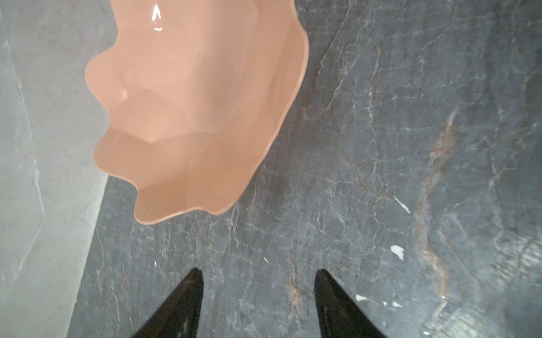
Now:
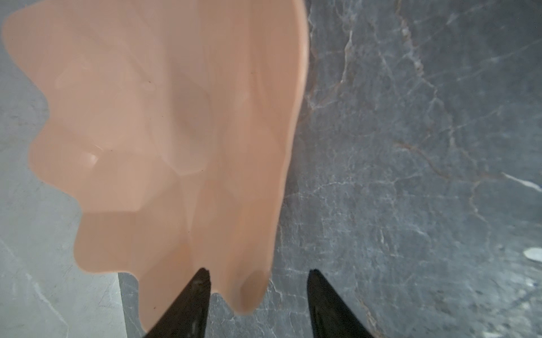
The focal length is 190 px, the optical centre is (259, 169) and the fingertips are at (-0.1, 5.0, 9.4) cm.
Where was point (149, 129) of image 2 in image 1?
[184, 87]
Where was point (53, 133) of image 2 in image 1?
[112, 59]
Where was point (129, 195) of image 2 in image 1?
[150, 129]
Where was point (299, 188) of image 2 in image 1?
[278, 168]
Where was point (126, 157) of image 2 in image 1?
[159, 100]
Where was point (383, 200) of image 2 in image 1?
[326, 192]
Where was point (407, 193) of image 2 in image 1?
[341, 192]
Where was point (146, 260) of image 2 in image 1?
[149, 178]
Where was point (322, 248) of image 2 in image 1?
[278, 215]
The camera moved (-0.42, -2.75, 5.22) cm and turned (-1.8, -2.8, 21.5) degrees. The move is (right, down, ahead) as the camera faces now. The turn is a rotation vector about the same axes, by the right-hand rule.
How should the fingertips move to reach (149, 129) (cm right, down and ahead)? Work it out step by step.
Same point in image 1: (184, 87)
Lens distortion: small, but non-square pixels can throw off triangulation
Depth ≈ 18.4 cm
Right of the camera ≈ -10.7 cm
Down from the camera ≈ -3.7 cm
From the fingertips = (right, down, depth) − fingertips = (-10.7, -3.7, 18.4) − (-0.1, 5.0, 9.4) = (-10.6, -8.7, 9.0) cm
Would closing now pinch that exact spot? no
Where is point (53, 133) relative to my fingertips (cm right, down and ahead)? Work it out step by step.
Same point in image 1: (112, 59)
Lens distortion: small, but non-square pixels can throw off triangulation
Depth ≈ 17.0 cm
Right of the camera = (x − centre x) × depth / focal length = (53 − 259) × 17.0 / 190 = -18.4 cm
Down from the camera = (y − centre y) × depth / focal length = (133 − 169) × 17.0 / 190 = -3.2 cm
From the fingertips = (right, down, depth) − fingertips = (-18.4, -3.2, 17.0) − (-0.1, 5.0, 9.4) = (-18.3, -8.2, 7.6) cm
Would closing now pinch that exact spot? no
